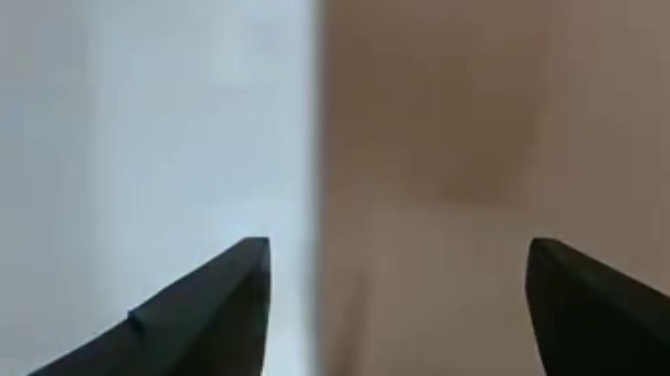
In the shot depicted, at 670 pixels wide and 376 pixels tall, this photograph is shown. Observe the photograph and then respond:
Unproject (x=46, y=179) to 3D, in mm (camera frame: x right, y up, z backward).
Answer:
(-85, 3, -188)

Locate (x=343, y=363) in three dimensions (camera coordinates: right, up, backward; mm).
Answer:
(3, -56, -205)

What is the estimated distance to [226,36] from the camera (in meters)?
0.183

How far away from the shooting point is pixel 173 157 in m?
0.189

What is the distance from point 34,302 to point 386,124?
119mm

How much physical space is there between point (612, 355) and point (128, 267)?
0.151m

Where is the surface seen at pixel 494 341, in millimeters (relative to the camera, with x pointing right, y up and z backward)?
(52, -50, -207)

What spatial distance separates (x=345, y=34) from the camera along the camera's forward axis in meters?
0.185

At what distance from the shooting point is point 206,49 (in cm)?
18.3

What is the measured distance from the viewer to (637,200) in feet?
0.660

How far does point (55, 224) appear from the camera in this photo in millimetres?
190

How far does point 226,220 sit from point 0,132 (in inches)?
2.73

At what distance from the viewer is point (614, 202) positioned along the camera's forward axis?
201 millimetres

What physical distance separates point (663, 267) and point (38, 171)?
198 mm

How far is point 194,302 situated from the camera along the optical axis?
7.9 centimetres

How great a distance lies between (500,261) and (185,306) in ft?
0.470

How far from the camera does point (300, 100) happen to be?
18.8cm
